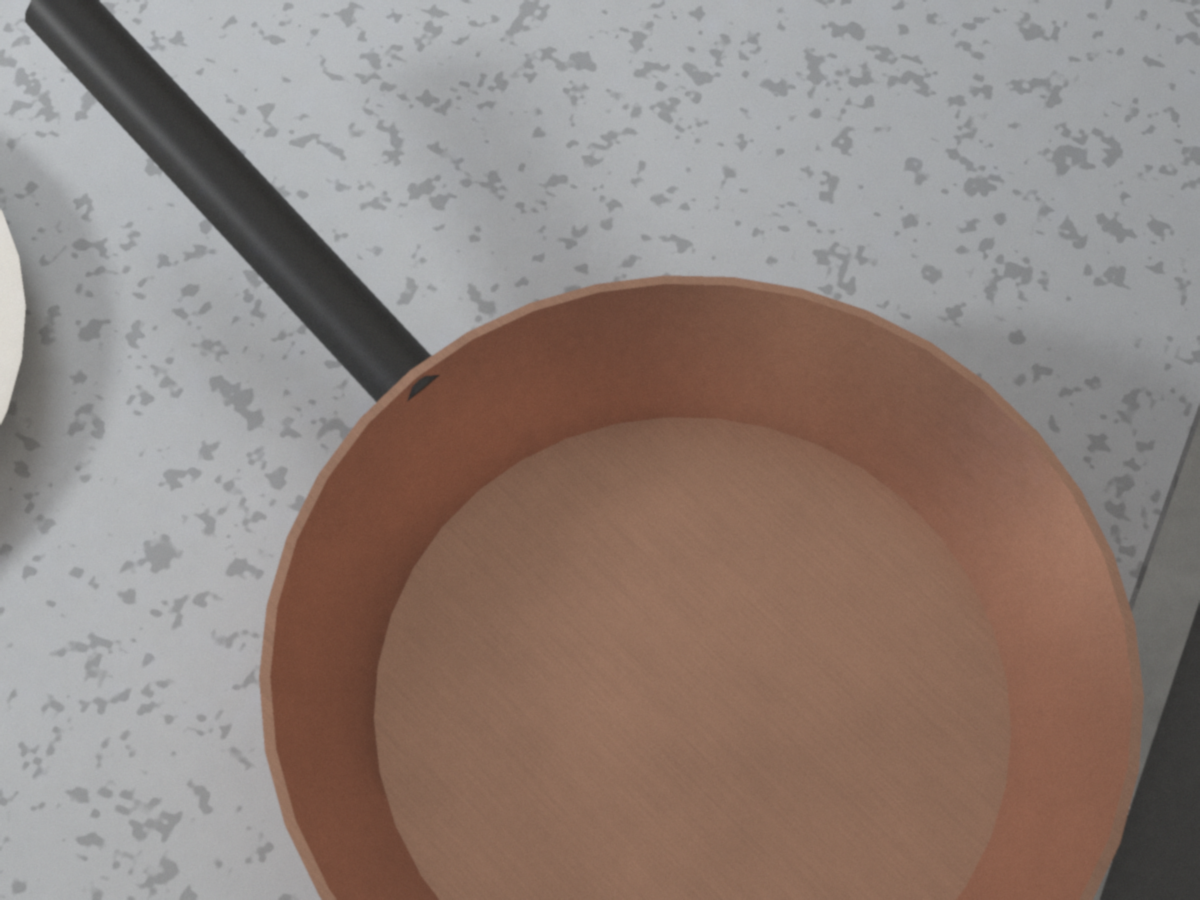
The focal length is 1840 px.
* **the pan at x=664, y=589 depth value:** 553 mm
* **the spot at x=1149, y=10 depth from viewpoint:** 659 mm
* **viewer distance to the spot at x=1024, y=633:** 538 mm
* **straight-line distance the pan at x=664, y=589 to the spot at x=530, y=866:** 92 mm
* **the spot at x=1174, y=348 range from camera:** 597 mm
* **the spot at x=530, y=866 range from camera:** 515 mm
